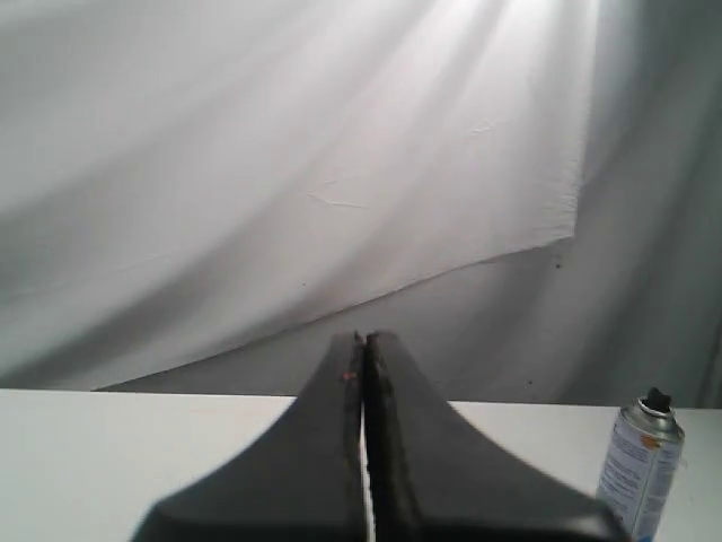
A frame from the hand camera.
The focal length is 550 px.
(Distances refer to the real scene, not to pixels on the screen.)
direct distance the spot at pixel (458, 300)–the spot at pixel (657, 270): 15.8 inches.
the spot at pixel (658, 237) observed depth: 42.2 inches.
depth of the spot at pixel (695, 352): 47.8 inches.
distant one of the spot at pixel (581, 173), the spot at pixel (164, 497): The spot at pixel (581, 173).
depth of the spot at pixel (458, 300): 42.0 inches.
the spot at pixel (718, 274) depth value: 44.9 inches.
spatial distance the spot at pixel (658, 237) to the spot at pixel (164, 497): 37.9 inches.
